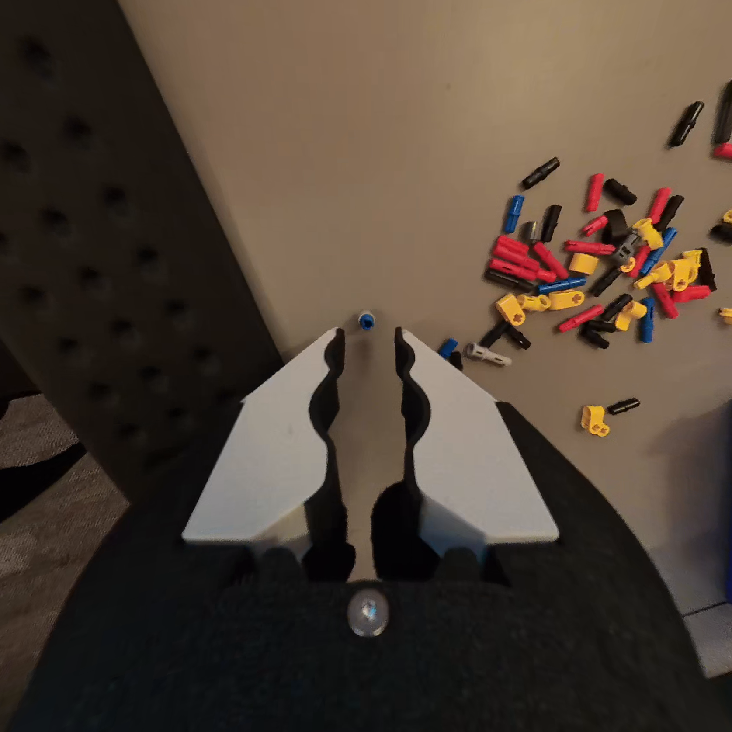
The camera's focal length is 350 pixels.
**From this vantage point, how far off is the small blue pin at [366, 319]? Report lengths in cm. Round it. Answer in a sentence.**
Looking through the camera, the small blue pin at [366, 319] is about 16 centimeters away.

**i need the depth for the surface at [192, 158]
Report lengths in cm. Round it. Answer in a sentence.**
The distance between the lens and the surface at [192, 158] is 15 centimeters.

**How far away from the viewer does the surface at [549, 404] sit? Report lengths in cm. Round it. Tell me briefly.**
The surface at [549, 404] sits 20 centimeters from the camera.

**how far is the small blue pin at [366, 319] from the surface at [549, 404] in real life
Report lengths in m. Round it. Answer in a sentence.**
As the crow flies, the surface at [549, 404] to the small blue pin at [366, 319] is 0.12 meters.

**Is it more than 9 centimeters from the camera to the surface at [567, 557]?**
No.

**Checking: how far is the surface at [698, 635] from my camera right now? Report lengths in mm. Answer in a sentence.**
Relative to the camera, the surface at [698, 635] sits at a depth of 283 millimeters.

